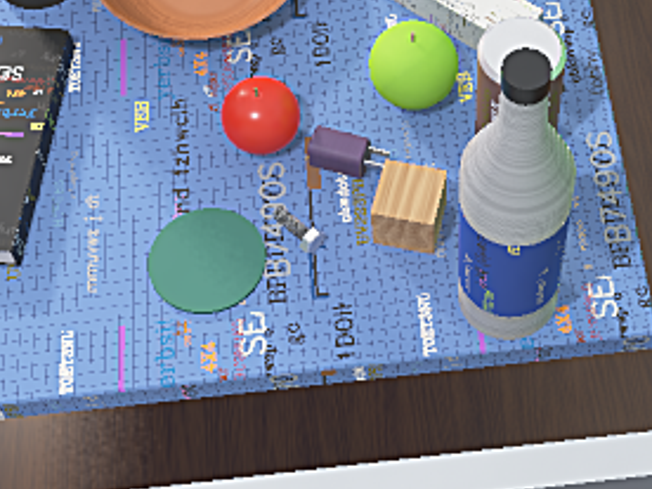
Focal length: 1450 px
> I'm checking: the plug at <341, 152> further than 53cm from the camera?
yes
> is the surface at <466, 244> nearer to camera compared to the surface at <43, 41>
yes
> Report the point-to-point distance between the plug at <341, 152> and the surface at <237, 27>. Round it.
16cm
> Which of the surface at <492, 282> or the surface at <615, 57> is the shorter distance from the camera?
the surface at <492, 282>
